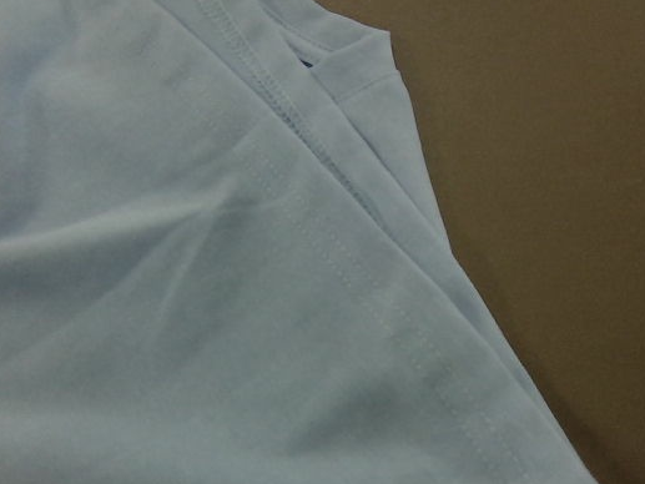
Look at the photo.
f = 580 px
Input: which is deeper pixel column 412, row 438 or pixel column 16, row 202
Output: pixel column 16, row 202
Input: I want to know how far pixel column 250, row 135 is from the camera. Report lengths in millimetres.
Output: 209 mm
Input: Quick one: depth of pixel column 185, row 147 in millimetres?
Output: 212 mm
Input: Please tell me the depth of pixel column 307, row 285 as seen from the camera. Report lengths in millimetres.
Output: 186 mm
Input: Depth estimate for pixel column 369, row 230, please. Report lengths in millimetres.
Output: 190 mm
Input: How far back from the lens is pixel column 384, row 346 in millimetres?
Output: 176 mm
